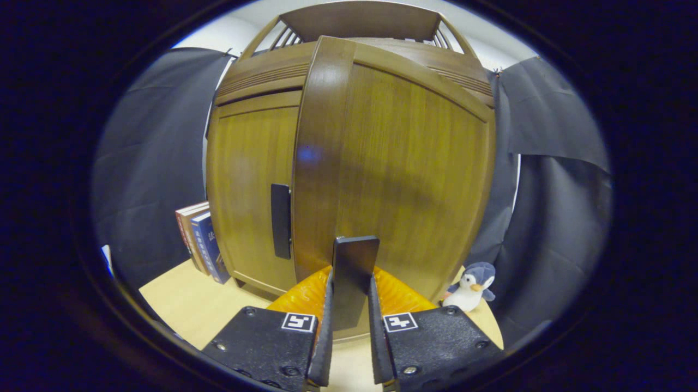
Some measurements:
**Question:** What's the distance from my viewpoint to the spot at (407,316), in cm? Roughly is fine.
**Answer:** About 6 centimetres.

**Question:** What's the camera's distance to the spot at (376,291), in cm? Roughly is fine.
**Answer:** About 10 centimetres.

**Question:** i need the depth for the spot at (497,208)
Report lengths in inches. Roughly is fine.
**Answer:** About 28 inches.

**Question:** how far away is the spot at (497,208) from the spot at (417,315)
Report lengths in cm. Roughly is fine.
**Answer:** About 103 centimetres.

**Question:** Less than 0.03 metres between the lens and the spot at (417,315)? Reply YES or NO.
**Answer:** NO.

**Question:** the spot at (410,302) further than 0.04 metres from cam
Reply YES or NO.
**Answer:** YES.

